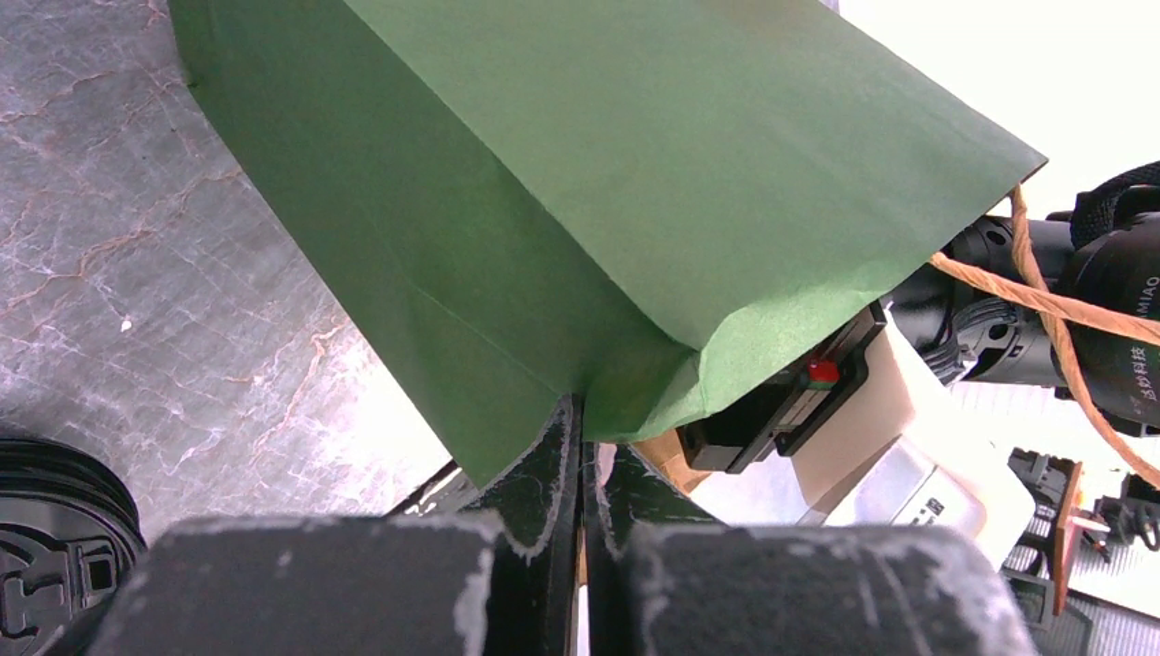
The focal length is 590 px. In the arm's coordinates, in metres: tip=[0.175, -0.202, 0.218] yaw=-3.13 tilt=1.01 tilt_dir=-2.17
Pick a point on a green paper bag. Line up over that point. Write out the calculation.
Green paper bag: pixel (602, 192)
Going straight down, the gripper lands at: (308, 334)
Offset right in the image ≈ -0.007 m (measured parallel to the ground, though from here the point appears right of the landing spot)
Offset up in the image ≈ 0.050 m
Image right, in the arm's axes = (cos(yaw), sin(yaw)) = (cos(-3.13), sin(-3.13)) = (-1.000, -0.012)
Image up, in the arm's axes = (-sin(yaw), cos(yaw)) = (0.012, -1.000)
Move = offset right × image right + offset up × image up = -0.007 × (-1.000, -0.012) + 0.050 × (0.012, -1.000) = (0.008, -0.050) m
New position = tip + move = (0.175, -0.202) + (0.008, -0.050) = (0.183, -0.252) m
Length of the move = √(0.008² + (-0.050)²) = 0.051 m
Lined up already (within 0.02 m)? 0.051 ≥ 0.02, so no
